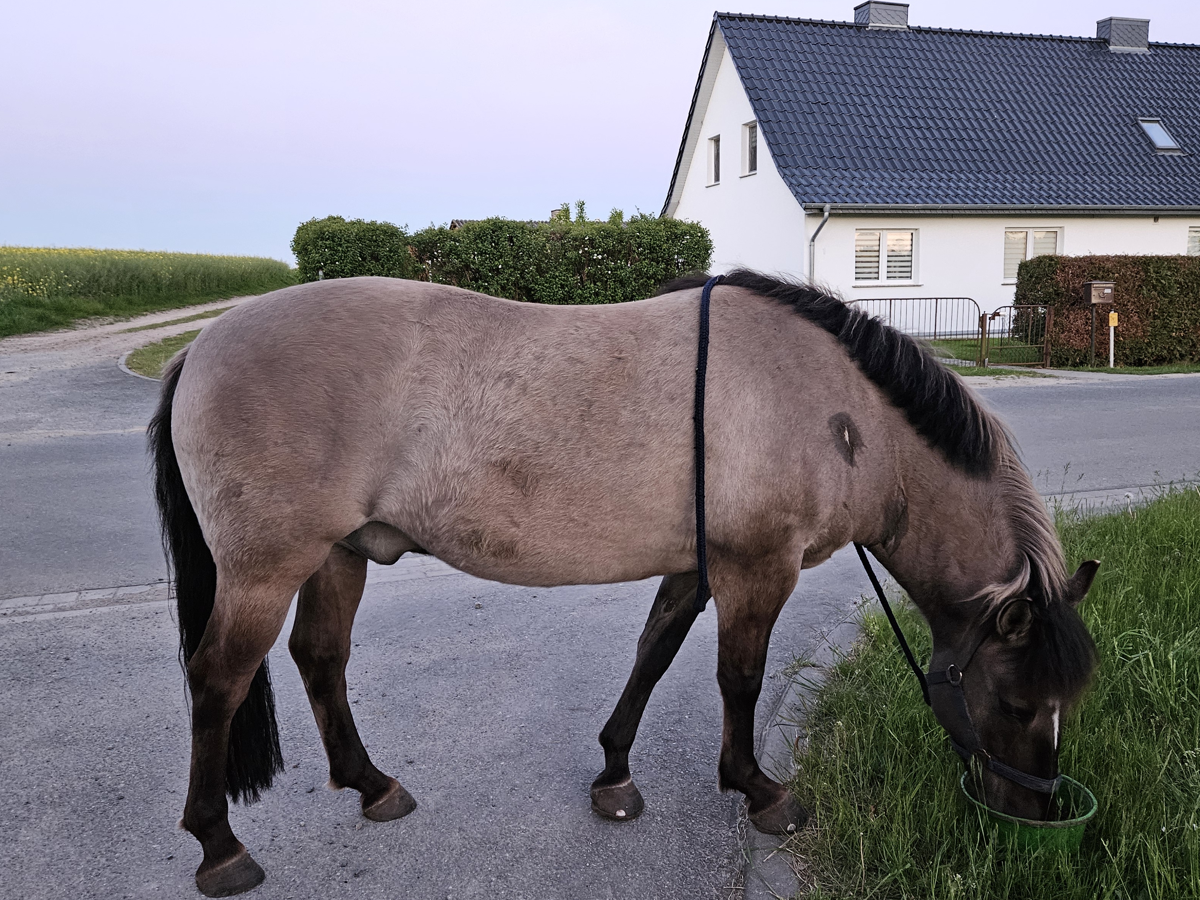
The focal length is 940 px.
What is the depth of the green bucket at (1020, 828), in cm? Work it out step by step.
Edges: (964, 797), (1097, 801)
Real size: about 35.2 cm
Size in pixels = sqrt((1097 - 964)^2 + (801 - 797)^2) = 133 px
Depth = focal length * real size / size in pixels = 940 * 35.2 / 133 = 248.8 cm
